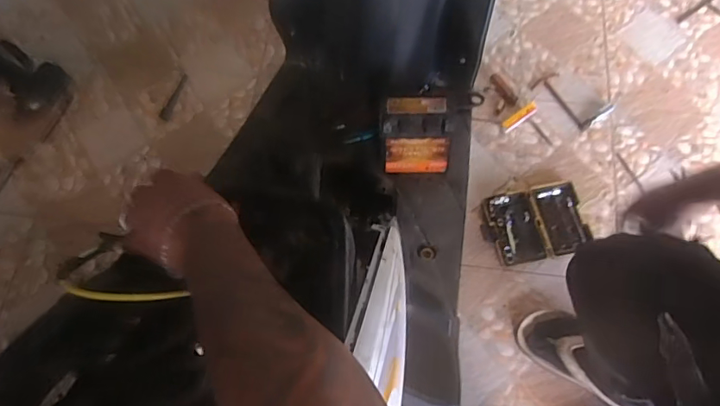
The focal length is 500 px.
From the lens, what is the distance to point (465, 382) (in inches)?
35.80

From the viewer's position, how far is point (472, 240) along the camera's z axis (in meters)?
1.001

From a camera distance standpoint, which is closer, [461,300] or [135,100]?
[461,300]

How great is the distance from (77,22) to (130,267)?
3.263 feet

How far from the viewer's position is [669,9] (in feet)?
4.050

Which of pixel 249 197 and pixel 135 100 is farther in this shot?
pixel 135 100

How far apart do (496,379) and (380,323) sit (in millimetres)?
613

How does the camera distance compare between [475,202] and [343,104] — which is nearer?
[343,104]

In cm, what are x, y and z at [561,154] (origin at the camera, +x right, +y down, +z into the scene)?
(43.3, -10.5, 107.7)

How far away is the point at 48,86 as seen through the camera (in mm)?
1142

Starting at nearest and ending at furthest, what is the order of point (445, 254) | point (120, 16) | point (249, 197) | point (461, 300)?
1. point (249, 197)
2. point (445, 254)
3. point (461, 300)
4. point (120, 16)

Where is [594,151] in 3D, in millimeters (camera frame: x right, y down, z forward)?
(503, -110, 1077)

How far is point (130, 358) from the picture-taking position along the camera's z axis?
1.585 feet

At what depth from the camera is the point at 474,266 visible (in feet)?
3.239

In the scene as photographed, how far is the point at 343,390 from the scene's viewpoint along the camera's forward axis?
9.35 inches

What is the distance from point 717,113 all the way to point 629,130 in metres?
0.211

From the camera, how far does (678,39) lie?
119.4 cm

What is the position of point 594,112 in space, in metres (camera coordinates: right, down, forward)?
(0.525, -0.202, 1.123)

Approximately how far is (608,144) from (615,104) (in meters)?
0.107

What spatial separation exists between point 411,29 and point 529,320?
56.1 cm

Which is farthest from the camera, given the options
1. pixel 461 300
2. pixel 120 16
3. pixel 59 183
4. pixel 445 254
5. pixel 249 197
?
pixel 120 16

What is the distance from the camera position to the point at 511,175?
1.072 metres

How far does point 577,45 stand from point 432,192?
67.2cm
